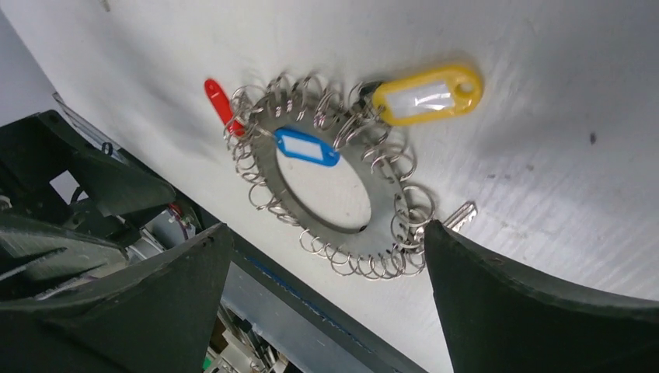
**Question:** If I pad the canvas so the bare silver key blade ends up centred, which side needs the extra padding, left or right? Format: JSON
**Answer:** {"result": "right"}

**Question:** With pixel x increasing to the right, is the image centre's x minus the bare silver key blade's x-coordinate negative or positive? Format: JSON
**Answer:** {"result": "negative"}

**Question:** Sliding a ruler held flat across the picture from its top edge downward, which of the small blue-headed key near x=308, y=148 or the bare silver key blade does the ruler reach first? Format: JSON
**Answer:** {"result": "the small blue-headed key"}

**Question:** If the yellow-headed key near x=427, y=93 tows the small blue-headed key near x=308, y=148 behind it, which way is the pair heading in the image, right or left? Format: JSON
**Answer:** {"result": "right"}

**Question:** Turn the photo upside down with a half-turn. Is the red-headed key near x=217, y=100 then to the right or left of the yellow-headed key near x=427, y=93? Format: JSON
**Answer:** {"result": "right"}

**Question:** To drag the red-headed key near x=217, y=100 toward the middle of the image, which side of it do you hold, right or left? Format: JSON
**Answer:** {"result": "right"}

